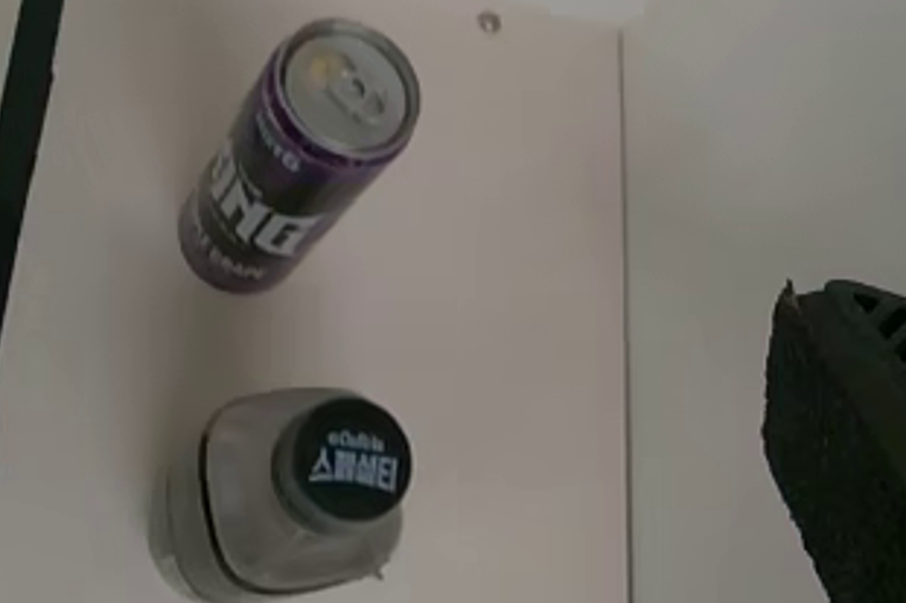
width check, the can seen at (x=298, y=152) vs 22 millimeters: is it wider Yes.
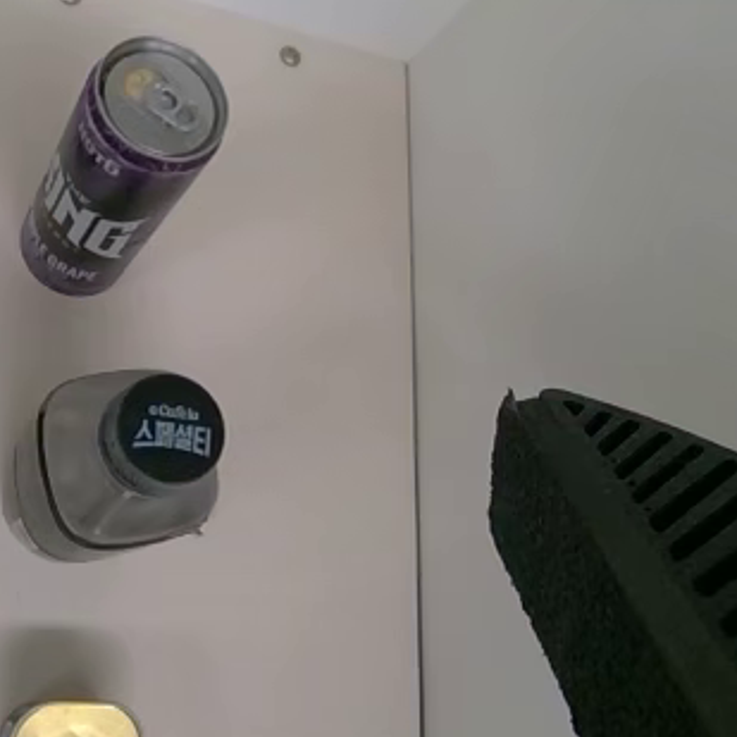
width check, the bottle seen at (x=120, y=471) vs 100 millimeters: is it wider No.
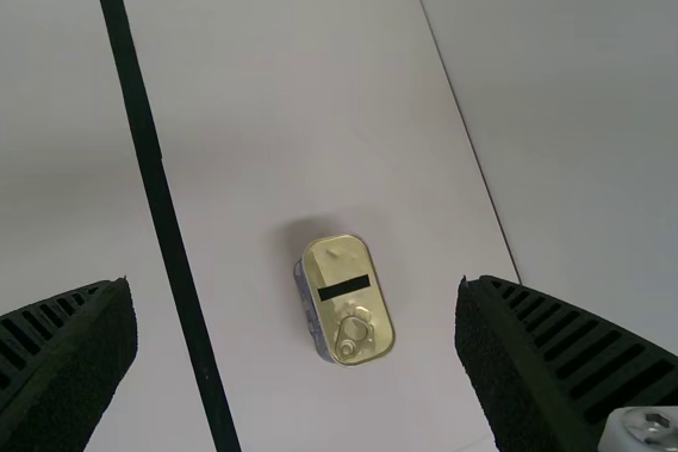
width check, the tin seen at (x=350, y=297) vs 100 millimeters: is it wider No.
